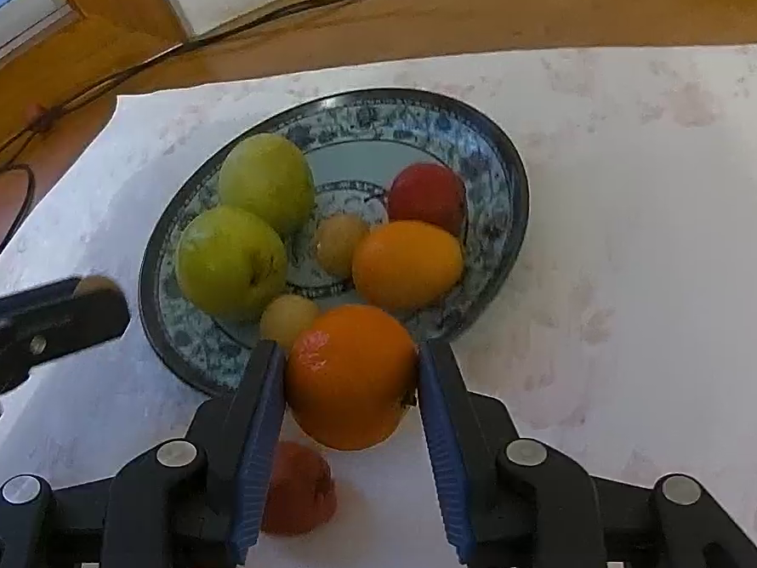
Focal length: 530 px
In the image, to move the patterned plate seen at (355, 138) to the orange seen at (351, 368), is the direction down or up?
down

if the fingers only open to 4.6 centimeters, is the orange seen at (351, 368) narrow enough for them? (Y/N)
Y

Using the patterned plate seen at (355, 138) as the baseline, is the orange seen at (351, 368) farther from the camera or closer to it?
closer

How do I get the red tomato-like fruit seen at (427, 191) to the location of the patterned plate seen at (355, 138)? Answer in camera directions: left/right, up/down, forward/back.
left 2.6 centimeters; up 3.2 centimeters; forward 7.8 centimeters

